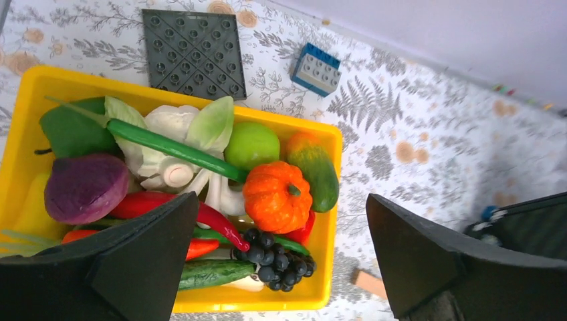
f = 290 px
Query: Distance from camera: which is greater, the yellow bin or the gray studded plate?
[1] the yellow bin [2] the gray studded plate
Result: 2
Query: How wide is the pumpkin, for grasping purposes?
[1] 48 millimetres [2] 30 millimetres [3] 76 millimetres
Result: 3
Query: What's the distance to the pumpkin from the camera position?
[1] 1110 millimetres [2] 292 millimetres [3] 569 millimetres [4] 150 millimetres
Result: 2
